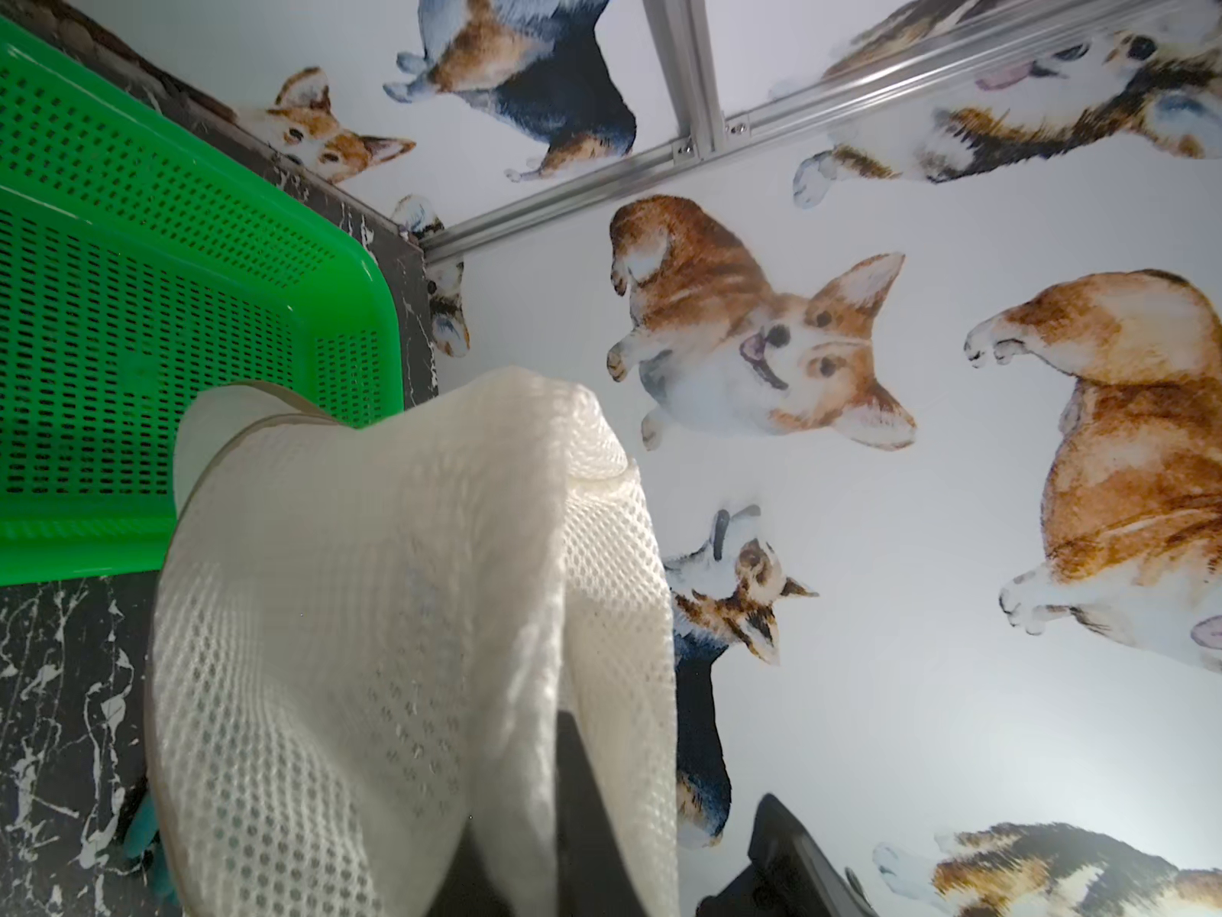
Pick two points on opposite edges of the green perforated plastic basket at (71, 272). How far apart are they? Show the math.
Actual span ≈ 26.7 cm
Opposite edges: (113, 86), (113, 572)
Span in the image = 572 - 86 = 486 px
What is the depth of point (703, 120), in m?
0.579
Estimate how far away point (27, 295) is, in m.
0.331
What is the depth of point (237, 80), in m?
0.468
